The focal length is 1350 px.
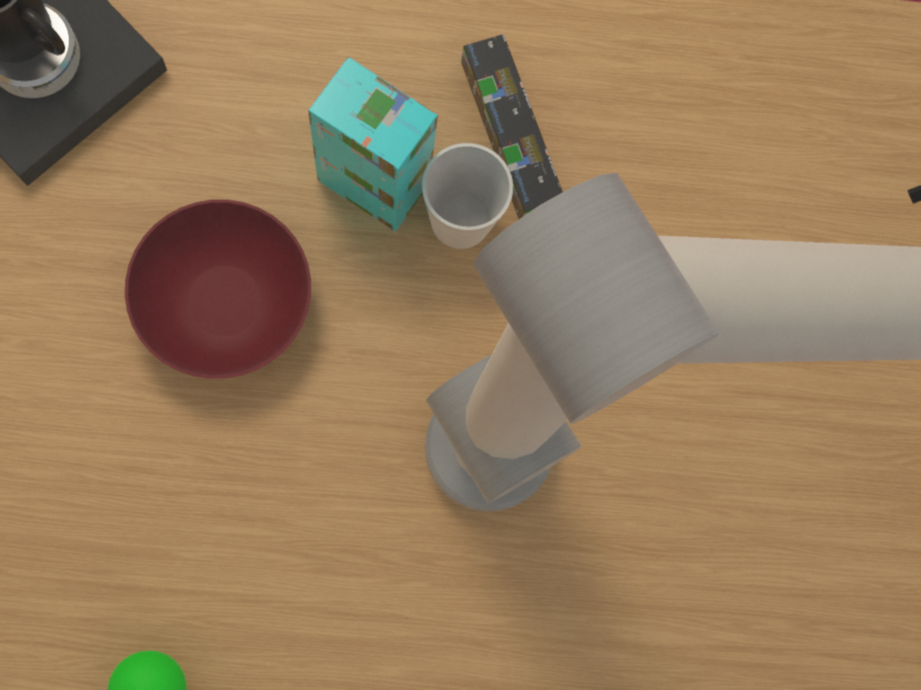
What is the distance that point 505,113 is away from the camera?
4.207 ft

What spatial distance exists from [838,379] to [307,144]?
0.559 metres

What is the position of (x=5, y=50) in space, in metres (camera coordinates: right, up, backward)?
(-0.407, 0.264, -1.210)

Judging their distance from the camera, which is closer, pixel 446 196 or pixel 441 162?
pixel 441 162

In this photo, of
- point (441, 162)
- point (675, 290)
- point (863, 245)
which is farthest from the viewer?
point (441, 162)

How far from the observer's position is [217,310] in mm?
1264

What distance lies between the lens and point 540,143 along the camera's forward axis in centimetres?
127.9

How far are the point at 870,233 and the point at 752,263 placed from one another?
656 millimetres

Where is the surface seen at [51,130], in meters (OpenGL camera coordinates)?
(-0.382, 0.200, -1.261)

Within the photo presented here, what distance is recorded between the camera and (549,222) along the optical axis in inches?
26.11

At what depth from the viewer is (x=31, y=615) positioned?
1202mm

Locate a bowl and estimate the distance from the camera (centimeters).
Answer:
[218, 288], 126.8 centimeters

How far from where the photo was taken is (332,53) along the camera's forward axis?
1327 millimetres

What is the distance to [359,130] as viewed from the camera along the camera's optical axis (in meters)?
1.120

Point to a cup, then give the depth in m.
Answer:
[466,193], 1.299 m

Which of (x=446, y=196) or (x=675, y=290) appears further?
(x=446, y=196)

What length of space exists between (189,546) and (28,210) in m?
0.354

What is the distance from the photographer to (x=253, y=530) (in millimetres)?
1229

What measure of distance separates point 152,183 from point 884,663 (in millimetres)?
818
